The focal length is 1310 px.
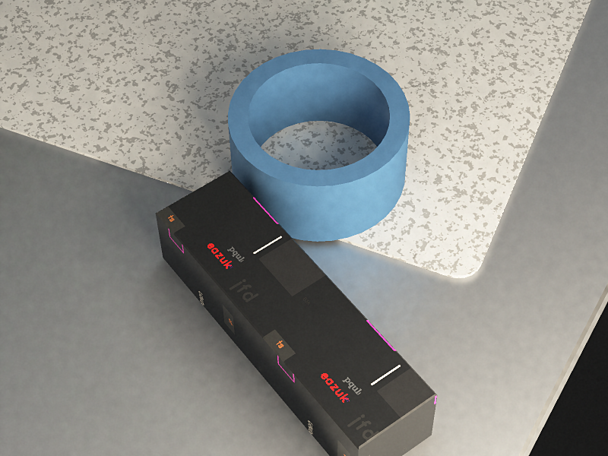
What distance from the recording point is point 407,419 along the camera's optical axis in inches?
23.90

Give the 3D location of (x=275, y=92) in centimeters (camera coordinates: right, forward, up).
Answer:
(-1.6, 73.0, 7.5)

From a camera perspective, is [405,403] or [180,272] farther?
[180,272]

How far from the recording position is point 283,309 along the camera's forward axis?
25.13 inches

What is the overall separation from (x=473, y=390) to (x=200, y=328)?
0.144 meters

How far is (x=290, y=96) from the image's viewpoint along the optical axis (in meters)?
0.741

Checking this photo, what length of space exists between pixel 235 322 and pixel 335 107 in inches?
6.30

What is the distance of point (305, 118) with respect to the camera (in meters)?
0.760

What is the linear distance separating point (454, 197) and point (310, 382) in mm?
165

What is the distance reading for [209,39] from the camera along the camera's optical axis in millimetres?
802

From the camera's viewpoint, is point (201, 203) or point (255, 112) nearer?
point (201, 203)

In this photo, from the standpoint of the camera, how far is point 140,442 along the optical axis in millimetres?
642

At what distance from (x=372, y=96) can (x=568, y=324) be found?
16.4cm

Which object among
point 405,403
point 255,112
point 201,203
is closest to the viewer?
point 405,403

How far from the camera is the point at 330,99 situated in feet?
2.450

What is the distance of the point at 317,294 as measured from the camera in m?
0.643

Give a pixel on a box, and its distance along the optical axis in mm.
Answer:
[295,324], 633 mm

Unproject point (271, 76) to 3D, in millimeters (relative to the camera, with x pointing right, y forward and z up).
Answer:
(-18, 718, 83)
